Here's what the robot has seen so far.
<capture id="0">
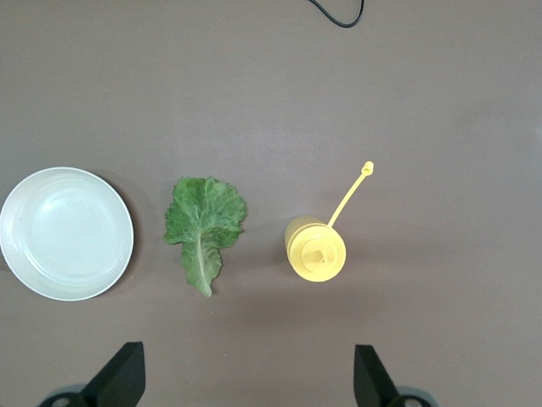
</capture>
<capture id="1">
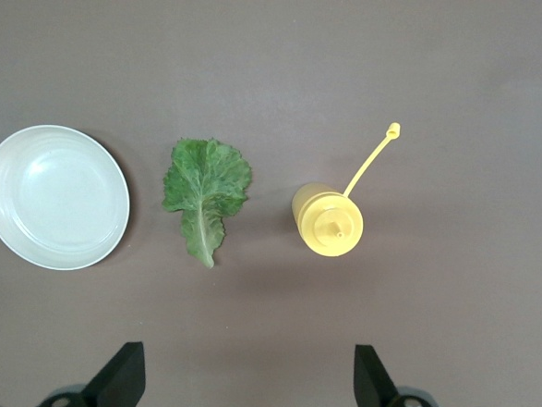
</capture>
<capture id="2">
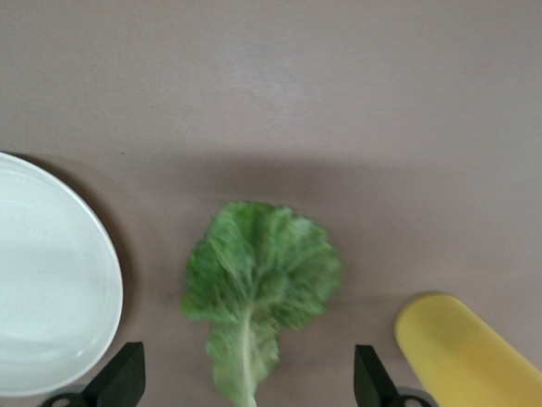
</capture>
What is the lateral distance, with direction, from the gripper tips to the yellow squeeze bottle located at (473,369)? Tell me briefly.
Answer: That's 13.0 cm to the right.
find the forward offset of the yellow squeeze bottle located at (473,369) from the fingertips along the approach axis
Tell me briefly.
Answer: Roughly 4.5 cm ahead of the tips.
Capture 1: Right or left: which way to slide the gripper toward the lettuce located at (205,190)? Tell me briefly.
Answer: Left, no doubt.
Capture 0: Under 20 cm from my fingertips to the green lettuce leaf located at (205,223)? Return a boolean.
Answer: False
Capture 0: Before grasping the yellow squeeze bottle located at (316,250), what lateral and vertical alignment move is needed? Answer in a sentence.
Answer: The move is 5.5 cm to the right and 0.5 cm up.
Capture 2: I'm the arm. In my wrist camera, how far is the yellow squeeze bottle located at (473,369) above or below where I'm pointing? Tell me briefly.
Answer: That's 3.4 cm down, gripper frame.
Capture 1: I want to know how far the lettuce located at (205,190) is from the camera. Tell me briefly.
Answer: It's about 48.9 cm away.
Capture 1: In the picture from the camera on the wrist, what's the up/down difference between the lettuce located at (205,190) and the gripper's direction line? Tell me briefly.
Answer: 6.7 cm up relative to the gripper axis.
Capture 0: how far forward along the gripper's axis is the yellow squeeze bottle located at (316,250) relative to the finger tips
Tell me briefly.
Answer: Roughly 21.7 cm ahead of the tips.
